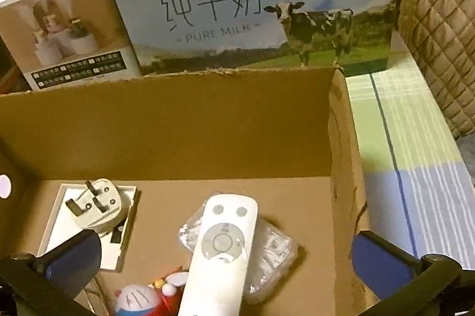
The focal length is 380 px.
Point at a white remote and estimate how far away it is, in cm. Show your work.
Location: (218, 274)
Endpoints: (190, 262), (247, 274)
Apparent size = √((247 - 190)² + (274 - 262)²) = 58 px
True size ≈ 4.1 cm
Depth = focal length × true size / apparent size = 380 × 4.1 / 58 = 26.9 cm
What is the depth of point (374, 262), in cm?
11.0
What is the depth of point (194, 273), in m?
0.255
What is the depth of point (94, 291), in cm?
29.5
